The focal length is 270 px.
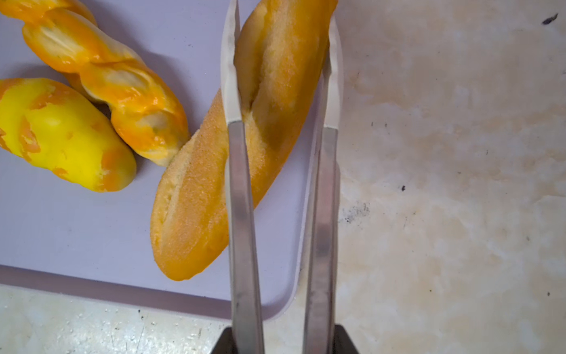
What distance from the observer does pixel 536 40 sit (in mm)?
225

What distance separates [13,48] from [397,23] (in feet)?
1.02

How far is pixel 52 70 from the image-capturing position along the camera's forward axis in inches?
8.71

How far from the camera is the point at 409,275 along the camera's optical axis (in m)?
0.21

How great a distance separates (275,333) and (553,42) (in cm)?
31.1

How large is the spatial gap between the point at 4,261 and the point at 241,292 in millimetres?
251

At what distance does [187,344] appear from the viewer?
0.21 metres

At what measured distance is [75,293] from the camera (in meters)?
0.20

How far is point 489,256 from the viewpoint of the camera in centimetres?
21.5

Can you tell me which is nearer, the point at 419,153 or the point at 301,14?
the point at 301,14

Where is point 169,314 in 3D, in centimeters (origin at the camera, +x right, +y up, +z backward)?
(-9.2, -10.4, -21.2)

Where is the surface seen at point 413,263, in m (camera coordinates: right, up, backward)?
(0.103, -0.065, -0.214)

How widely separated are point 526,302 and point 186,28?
0.34 metres

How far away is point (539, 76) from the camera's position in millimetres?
223

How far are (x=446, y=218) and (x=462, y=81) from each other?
0.10 metres

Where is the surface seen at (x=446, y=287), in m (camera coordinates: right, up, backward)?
(0.129, -0.082, -0.213)

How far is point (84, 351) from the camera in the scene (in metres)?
0.21

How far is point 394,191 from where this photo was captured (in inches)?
8.57

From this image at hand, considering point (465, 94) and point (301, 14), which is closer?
point (301, 14)

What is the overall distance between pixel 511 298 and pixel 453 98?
0.15 metres
